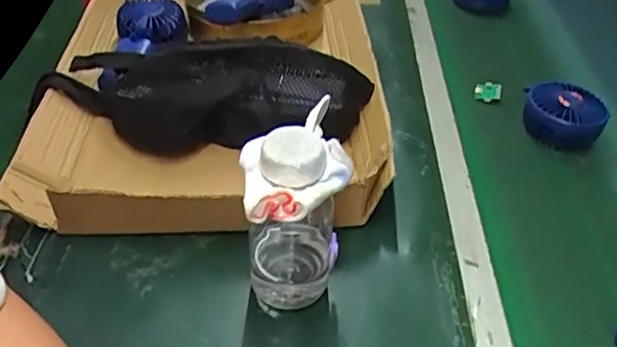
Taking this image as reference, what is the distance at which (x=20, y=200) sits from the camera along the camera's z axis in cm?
49.7

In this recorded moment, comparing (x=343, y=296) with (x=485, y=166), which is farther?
(x=485, y=166)

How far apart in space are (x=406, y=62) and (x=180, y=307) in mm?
442

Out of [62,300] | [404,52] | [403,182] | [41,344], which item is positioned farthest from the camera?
[404,52]

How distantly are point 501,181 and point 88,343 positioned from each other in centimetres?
50.3

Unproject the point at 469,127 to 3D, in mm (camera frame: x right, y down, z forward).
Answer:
(201, -57, 726)

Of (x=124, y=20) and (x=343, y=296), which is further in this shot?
(x=124, y=20)

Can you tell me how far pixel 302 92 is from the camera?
1.876 feet

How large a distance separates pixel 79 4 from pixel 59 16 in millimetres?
77

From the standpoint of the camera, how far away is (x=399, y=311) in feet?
1.515

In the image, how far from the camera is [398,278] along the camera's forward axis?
0.488 metres

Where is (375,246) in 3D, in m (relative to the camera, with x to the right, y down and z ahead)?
(0.060, 0.065, 0.521)

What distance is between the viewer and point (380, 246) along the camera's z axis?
0.519 m

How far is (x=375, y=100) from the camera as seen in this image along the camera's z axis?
1.987ft

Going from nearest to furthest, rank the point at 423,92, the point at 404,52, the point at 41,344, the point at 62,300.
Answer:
the point at 41,344 → the point at 62,300 → the point at 423,92 → the point at 404,52

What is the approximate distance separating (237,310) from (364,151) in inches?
8.26

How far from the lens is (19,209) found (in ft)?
1.631

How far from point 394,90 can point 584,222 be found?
0.266m

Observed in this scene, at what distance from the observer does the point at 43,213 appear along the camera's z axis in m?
0.502

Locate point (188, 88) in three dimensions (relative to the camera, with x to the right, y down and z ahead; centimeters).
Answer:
(-11.4, -8.1, 55.6)

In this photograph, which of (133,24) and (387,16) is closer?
(133,24)

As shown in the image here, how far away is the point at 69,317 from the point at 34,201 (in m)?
0.115

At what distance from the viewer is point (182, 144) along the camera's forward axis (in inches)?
21.97
